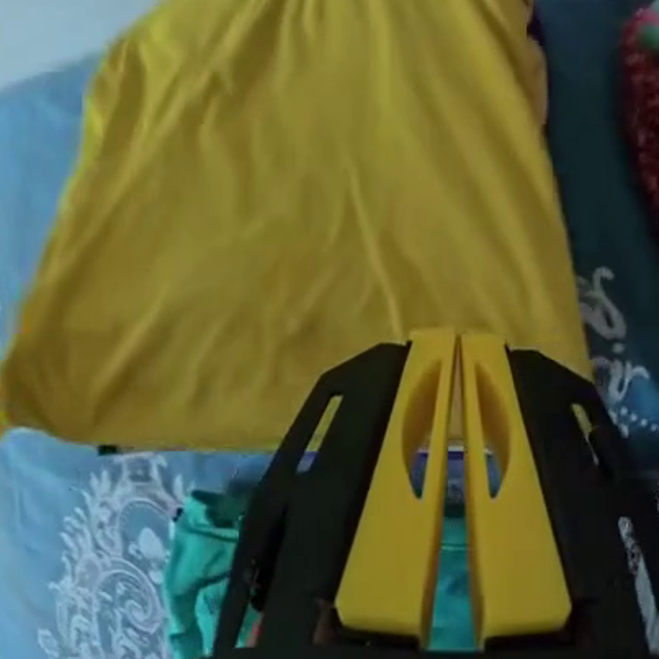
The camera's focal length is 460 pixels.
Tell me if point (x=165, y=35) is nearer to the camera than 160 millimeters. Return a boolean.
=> False
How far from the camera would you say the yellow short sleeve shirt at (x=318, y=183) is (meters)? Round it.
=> Approximately 0.30 meters
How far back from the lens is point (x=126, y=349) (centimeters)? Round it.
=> Approximately 30 centimeters
